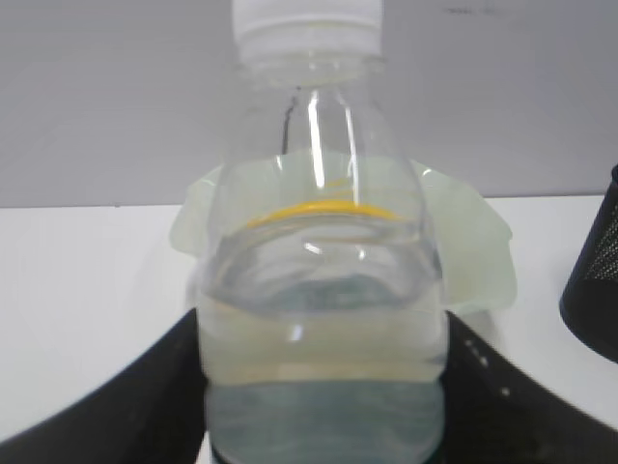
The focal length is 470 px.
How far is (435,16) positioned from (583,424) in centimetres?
34.6

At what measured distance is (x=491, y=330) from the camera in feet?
0.992

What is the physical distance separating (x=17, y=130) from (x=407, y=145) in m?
0.306

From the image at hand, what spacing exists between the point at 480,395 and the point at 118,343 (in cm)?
23.8

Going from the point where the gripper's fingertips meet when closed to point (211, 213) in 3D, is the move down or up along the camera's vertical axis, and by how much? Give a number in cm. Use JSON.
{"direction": "up", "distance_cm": 3.4}

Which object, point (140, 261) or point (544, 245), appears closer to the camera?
point (140, 261)

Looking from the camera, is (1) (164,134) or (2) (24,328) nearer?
(2) (24,328)

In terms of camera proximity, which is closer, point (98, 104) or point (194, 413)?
point (194, 413)

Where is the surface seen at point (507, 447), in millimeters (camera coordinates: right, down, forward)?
(30, 35, 72)

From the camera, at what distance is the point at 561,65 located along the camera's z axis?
0.395 meters

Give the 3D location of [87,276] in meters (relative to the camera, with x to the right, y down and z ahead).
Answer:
(-0.148, 0.041, 0.320)

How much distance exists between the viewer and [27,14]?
31.3 centimetres

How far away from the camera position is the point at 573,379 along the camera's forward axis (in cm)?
27.2

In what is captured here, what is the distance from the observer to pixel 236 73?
357mm

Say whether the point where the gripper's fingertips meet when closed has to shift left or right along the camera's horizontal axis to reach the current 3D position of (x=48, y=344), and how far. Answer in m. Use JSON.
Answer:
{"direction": "left", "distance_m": 0.148}

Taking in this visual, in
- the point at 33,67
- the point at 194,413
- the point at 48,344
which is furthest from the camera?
the point at 33,67

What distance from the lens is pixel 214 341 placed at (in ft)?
0.367

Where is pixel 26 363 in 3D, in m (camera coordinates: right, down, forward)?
(-0.151, 0.079, 0.257)

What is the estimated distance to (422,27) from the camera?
36.3cm

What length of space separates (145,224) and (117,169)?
50mm

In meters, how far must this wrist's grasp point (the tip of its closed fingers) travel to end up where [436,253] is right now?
0.235

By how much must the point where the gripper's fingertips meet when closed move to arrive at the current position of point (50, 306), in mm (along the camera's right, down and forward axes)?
(-161, 24, 174)

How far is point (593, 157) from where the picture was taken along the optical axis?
17.79 inches

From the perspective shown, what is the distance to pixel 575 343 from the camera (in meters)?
0.297

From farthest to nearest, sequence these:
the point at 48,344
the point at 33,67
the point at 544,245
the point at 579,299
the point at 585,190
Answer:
the point at 585,190, the point at 544,245, the point at 33,67, the point at 579,299, the point at 48,344

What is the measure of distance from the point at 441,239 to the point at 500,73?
15.5 cm

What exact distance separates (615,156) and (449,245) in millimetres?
243
